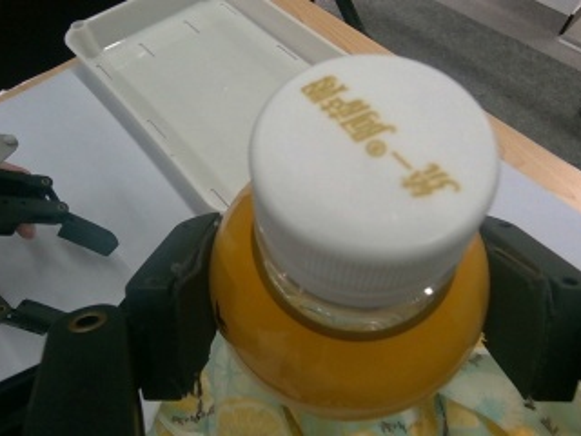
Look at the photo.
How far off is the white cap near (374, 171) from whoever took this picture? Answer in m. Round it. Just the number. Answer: 0.05
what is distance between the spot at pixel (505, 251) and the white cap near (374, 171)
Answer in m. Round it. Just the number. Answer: 0.05
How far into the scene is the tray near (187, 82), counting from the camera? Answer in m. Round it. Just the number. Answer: 0.44
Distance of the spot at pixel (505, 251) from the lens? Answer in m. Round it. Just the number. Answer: 0.08
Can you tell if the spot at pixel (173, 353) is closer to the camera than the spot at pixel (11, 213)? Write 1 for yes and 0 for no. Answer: 1
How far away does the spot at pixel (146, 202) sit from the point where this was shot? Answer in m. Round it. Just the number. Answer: 0.37
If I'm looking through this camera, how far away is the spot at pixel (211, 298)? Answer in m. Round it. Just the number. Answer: 0.08
